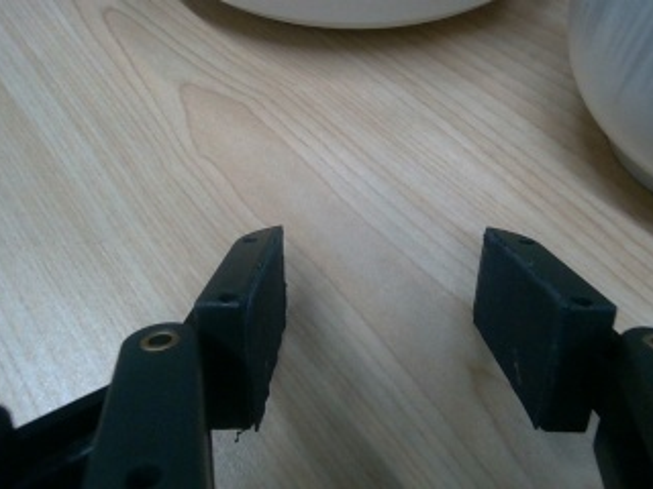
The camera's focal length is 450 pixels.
Estimate how far the spot at pixel (376, 141) lies from the spot at pixel (509, 70) in the physical scene. I need it in centimeters. A rough figure will do. Digits only.
6
What's the distance between the spot at pixel (468, 445) and the spot at pixel (643, 227) in centimeters? A rough figure will do. Digits only.
8
Work out whether the spot at pixel (509, 70) or the spot at pixel (313, 461) is the more distant one.
spot at pixel (509, 70)
Along the viewing direction, how far away is the spot at pixel (374, 437) in centimeters? A rough figure will do. Digits only.
9
Given the spot at pixel (643, 227) and the spot at pixel (468, 445), return the one farther from the camera.
spot at pixel (643, 227)
Which is farther from the spot the photo was taken from, the spot at pixel (376, 141) or the spot at pixel (347, 39)?
spot at pixel (347, 39)
